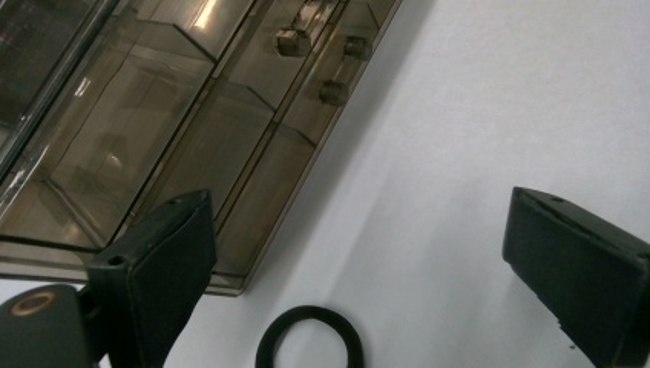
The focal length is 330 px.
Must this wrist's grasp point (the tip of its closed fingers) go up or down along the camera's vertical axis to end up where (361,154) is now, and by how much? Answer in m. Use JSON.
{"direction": "up", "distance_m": 0.022}

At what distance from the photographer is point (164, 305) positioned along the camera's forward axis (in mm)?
68

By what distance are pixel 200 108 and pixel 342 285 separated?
0.09 metres

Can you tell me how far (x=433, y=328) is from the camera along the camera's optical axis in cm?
12.2

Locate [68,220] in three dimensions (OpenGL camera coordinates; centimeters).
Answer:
(-7.3, -1.0, -9.3)

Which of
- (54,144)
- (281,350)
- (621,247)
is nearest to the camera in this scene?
(621,247)

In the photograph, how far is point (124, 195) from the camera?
0.10 m

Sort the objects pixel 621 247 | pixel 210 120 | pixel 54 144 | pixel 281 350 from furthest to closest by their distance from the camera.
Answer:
pixel 281 350, pixel 210 120, pixel 54 144, pixel 621 247

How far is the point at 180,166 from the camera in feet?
0.38

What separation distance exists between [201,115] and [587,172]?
136 mm

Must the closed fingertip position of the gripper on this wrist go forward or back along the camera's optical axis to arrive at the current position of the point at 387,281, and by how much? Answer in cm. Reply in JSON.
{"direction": "forward", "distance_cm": 2.1}

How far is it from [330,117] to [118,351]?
5.11 inches

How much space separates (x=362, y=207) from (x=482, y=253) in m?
0.05

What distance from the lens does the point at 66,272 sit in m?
0.10

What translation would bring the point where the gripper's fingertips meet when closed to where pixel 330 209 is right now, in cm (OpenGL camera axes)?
(-0.7, -0.4, -4.3)

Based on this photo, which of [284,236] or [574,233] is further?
[284,236]

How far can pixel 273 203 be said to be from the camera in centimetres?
15.7

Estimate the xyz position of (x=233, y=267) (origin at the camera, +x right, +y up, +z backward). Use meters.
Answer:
(-0.041, -0.038, -0.150)

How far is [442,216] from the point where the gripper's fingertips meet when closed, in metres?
0.04

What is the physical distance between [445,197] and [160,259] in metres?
0.11

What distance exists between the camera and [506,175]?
12.7cm

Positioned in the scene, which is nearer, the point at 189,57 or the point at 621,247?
the point at 621,247

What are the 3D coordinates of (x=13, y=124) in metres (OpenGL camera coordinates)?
(-0.077, 0.015, -0.081)

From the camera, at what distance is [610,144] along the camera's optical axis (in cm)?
11.6

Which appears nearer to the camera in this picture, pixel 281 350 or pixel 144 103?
pixel 144 103

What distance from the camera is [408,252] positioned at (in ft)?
0.44
